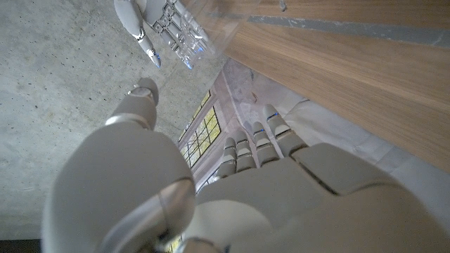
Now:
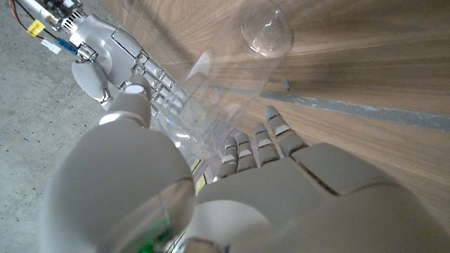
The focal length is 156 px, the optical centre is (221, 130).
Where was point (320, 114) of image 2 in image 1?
[308, 36]
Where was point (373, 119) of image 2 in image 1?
[341, 35]
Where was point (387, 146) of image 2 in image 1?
[351, 60]
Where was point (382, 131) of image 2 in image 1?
[346, 45]
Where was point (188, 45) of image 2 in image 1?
out of view
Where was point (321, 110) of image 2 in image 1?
[308, 31]
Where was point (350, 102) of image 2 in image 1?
[326, 20]
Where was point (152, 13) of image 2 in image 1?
out of view
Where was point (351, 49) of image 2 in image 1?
out of view
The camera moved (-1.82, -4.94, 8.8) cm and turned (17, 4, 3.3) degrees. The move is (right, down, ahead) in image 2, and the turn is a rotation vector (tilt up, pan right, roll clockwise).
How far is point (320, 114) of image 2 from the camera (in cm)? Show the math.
Match in image 1: (308, 36)
Lens distortion: small, but non-square pixels can throw off triangulation
Depth ≈ 22.2 cm
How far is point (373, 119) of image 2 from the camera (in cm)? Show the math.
Match in image 1: (341, 35)
Lens distortion: small, but non-square pixels can throw off triangulation
Depth ≈ 16.7 cm
